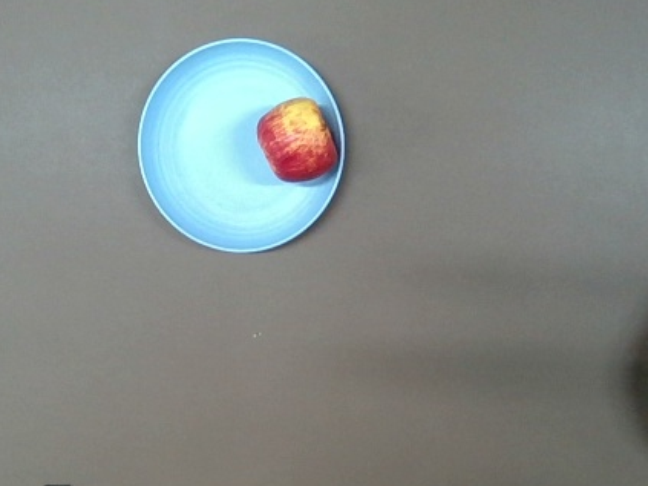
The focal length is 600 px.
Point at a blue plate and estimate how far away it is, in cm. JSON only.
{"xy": [207, 157], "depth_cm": 59.0}
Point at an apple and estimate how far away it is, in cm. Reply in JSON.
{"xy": [297, 138], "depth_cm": 51.3}
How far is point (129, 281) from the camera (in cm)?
62.6
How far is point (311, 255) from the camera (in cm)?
60.8
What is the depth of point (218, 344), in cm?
63.2
